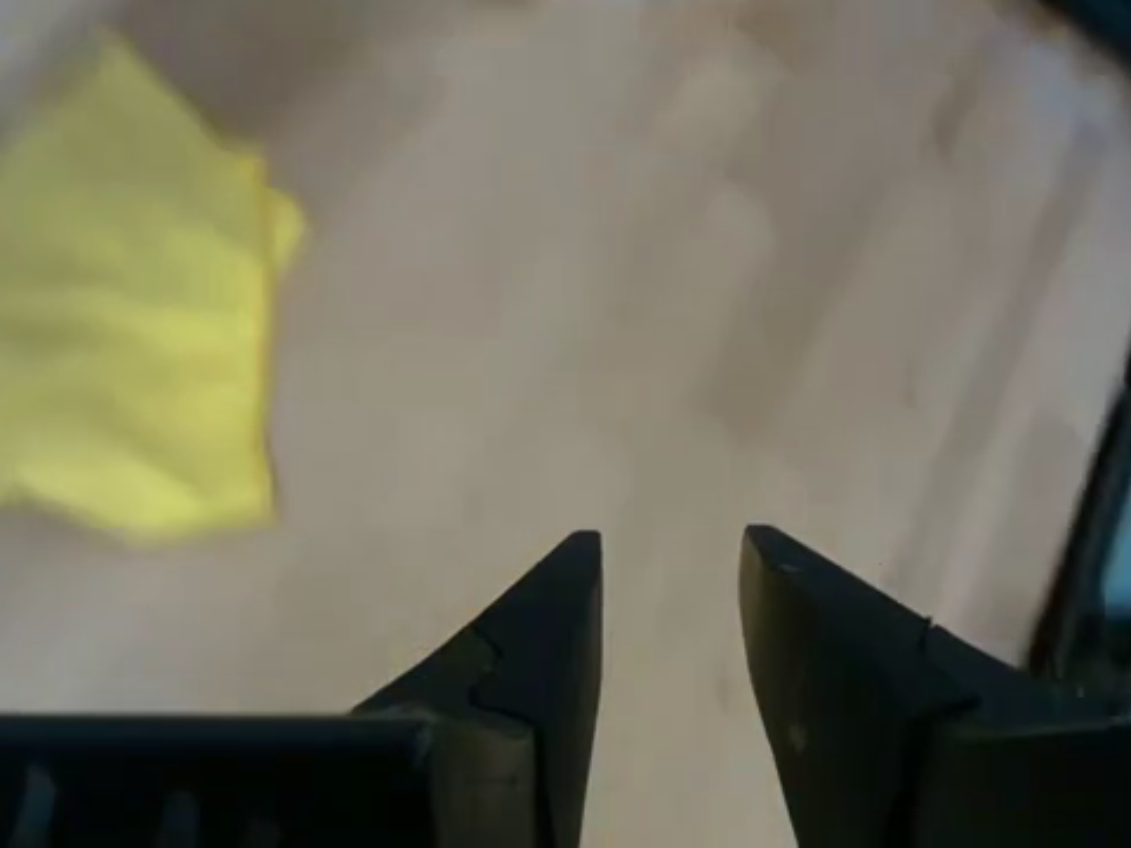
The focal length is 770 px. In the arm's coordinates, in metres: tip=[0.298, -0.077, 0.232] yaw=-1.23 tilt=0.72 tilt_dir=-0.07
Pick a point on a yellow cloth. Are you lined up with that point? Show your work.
Yellow cloth: pixel (50, 316)
Going straight down, the gripper lands at: (425, 633)
Error right in the picture ≈ -0.152 m
Error up in the picture ≈ 0.113 m
Picture right, in the arm's axes = (cos(yaw), sin(yaw)) = (cos(-1.23), sin(-1.23)) = (0.334, -0.942)
Picture up, in the arm's axes = (-sin(yaw), cos(yaw)) = (0.942, 0.334)
Move = error right × picture right + error up × picture up = -0.152 × (0.334, -0.942) + 0.113 × (0.942, 0.334) = (0.056, 0.181) m
New position = tip + move = (0.298, -0.077) + (0.056, 0.181) = (0.354, 0.104) m
Length of the move = √(0.056² + 0.181²) = 0.189 m
Lined up (within 0.02 m)? 0.189 ≥ 0.02, so no
